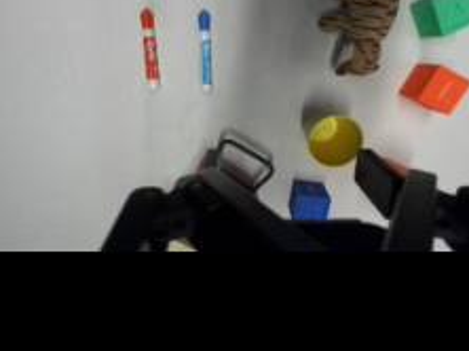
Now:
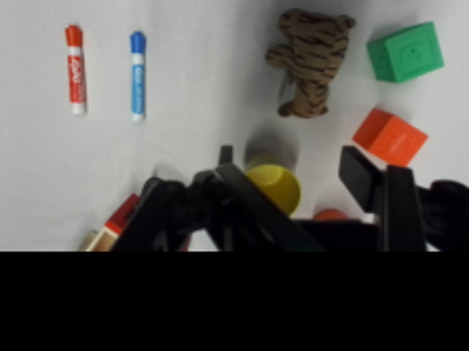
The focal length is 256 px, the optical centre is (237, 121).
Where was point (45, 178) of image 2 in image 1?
[125, 149]
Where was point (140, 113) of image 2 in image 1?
[209, 84]
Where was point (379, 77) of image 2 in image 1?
[422, 34]
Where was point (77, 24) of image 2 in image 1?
[149, 8]
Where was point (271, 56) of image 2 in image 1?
[326, 22]
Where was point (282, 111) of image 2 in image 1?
[339, 70]
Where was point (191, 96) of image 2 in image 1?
[252, 65]
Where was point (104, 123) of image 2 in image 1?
[176, 96]
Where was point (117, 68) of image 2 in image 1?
[186, 46]
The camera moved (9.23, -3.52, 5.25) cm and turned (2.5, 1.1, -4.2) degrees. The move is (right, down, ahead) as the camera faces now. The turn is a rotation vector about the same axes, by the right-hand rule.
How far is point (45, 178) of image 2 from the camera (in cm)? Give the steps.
In image 1: (125, 149)
Lens distortion: small
With the camera's turn undone = (125, 149) rotated by (-2.5, -1.1, 4.2) degrees = (116, 152)
Parallax in x = 116 − 45 = 71 px
Pixels from centre = 116 − 237 = -121 px
Depth = (focal length × move right − pixels from centre × move ahead) ÷ parallax = (256 × 9.23 − (-121) × 5.25) ÷ 71 = (2362.88 − (-635.25)) ÷ 71 = 2998.13 ÷ 71 = 42.2 cm
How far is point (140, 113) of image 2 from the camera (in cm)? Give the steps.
In image 1: (209, 84)
Lens distortion: small
With the camera's turn undone = (209, 84) rotated by (-2.5, -1.1, 4.2) degrees = (207, 93)
Parallax in x = 207 − 140 = 67 px
Pixels from centre = 207 − 237 = -30 px
Depth = (focal length × move right − pixels from centre × move ahead) ÷ parallax = (256 × 9.23 − (-30) × 5.25) ÷ 67 = (2362.88 − (-157.5)) ÷ 67 = 2520.38 ÷ 67 = 37.6 cm
